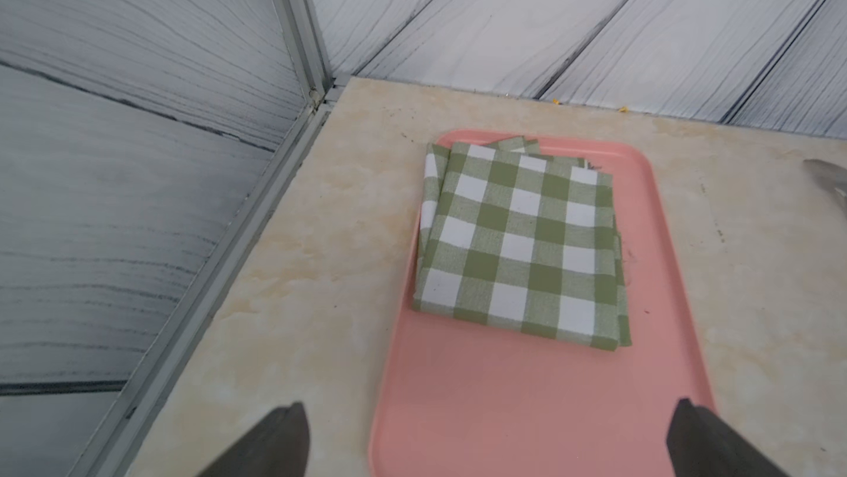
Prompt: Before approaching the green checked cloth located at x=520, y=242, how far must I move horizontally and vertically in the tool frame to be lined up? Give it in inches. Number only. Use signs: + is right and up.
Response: +1.5, -3.6

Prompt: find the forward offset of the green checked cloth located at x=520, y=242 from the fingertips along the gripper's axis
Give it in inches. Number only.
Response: 7.7

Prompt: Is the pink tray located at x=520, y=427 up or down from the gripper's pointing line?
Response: down

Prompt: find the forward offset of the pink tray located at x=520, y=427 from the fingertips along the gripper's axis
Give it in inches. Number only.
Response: 3.8

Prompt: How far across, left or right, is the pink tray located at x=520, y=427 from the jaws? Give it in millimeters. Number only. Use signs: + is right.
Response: +31

